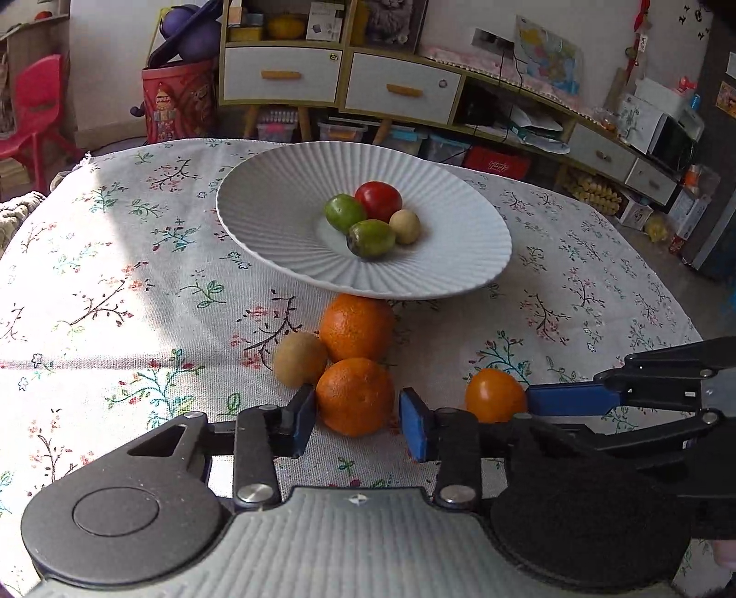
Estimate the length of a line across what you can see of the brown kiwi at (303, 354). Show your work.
Actual size: about 2.8 cm
Edge pixels: (283, 384), (316, 335)
Size in pixels = sqrt((316 - 283)^2 + (384 - 335)^2) = 59 px
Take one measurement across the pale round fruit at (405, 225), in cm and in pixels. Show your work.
Actual size: about 2.7 cm
Edge pixels: (399, 210), (413, 244)
Size in pixels = sqrt((413 - 399)^2 + (244 - 210)^2) = 37 px
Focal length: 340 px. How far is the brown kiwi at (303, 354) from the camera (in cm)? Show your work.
Distance from the camera = focal length * actual size / size in pixels = 340 * 2.8 / 59 = 16.1 cm
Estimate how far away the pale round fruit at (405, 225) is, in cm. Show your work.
Distance from the camera = focal length * actual size / size in pixels = 340 * 2.7 / 37 = 24.8 cm
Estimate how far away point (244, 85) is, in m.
0.840
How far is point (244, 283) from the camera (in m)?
0.203
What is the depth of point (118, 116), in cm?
99.5
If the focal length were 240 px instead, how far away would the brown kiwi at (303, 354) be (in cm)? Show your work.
Distance from the camera = focal length * actual size / size in pixels = 240 * 2.8 / 59 = 11.4 cm
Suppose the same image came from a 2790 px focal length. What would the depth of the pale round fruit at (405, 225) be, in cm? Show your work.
Distance from the camera = focal length * actual size / size in pixels = 2790 * 2.7 / 37 = 203.6 cm
